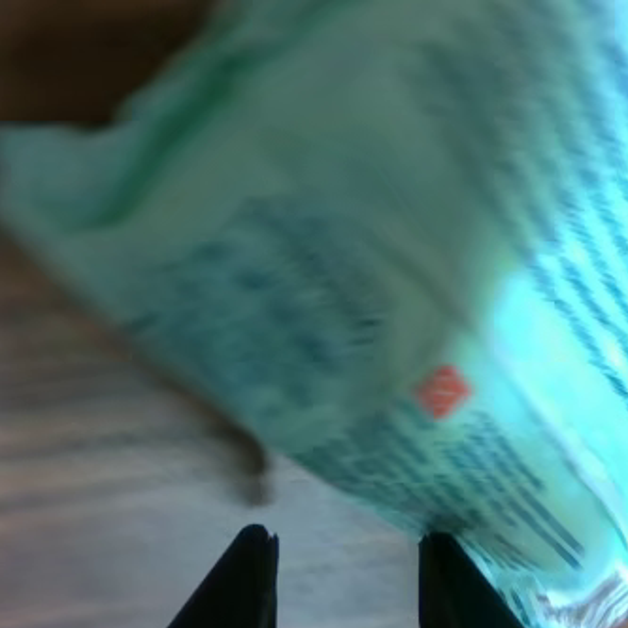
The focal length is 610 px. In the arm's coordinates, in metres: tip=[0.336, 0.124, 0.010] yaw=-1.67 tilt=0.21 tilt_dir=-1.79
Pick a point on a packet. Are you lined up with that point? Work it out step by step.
Packet: pixel (446, 225)
Spot straight below the gripper: (350, 499)
Gap right in the image ≈ 0.010 m
Gap up in the image ≈ 0.052 m
Image right, in the arm's axes = (cos(yaw), sin(yaw)) = (cos(-1.67), sin(-1.67)) = (-0.099, -0.995)
Image up, in the arm's axes = (-sin(yaw), cos(yaw)) = (0.995, -0.099)
Move = gap right × image right + gap up × image up = 0.010 × (-0.099, -0.995) + 0.052 × (0.995, -0.099) = (0.051, -0.015) m
Target = tip + move = (0.336, 0.124) + (0.051, -0.015) = (0.387, 0.109) m
Distance to move = √(0.051² + (-0.015)²) = 0.053 m
Lined up (within 0.02 m)? 0.053 ≥ 0.02, so no
